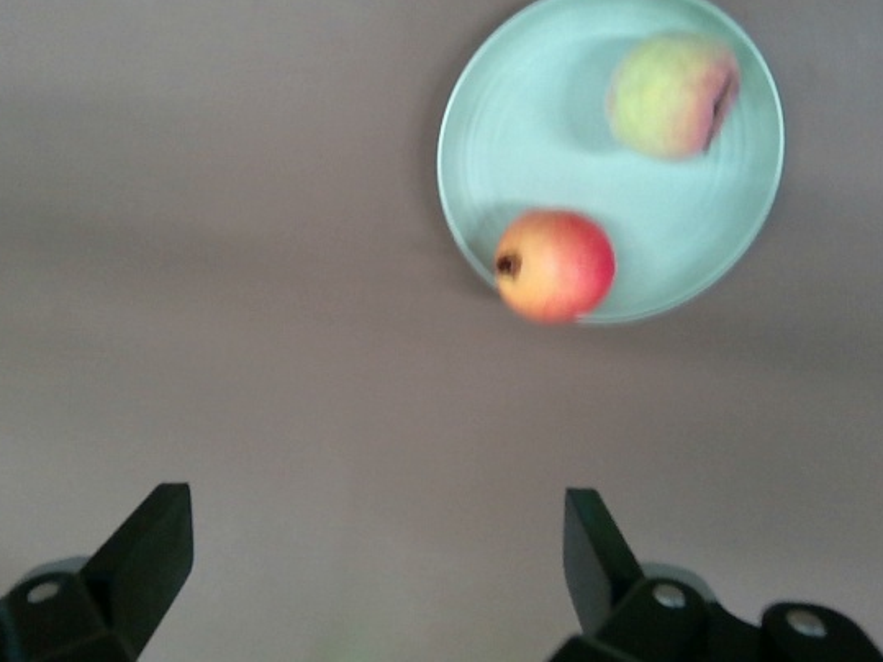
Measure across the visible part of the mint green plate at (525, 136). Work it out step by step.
Physical size ≈ 22.6 cm
Opposite edges: (457, 83), (767, 212)
Size in pixels = sqrt((767 - 457)^2 + (212 - 83)^2) = 336 px
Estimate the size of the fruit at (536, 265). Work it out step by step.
Physical size ≈ 8.1 cm
Opposite edges: (493, 265), (615, 265)
Size in pixels = 615 - 493 = 122 px
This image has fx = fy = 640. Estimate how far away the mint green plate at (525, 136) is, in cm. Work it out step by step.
Depth = focal length * physical size / size in pixels = 640 * 22.6 / 336 = 43.0 cm
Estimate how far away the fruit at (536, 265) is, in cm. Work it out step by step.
Depth = focal length * physical size / size in pixels = 640 * 8.1 / 122 = 42.5 cm
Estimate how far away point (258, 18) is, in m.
0.439
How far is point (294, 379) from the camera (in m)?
0.527
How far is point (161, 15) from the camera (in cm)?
44.4
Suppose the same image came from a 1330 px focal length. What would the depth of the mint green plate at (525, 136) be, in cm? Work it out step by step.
Depth = focal length * physical size / size in pixels = 1330 * 22.6 / 336 = 89.5 cm
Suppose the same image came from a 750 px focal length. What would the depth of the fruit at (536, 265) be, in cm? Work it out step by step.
Depth = focal length * physical size / size in pixels = 750 * 8.1 / 122 = 49.8 cm
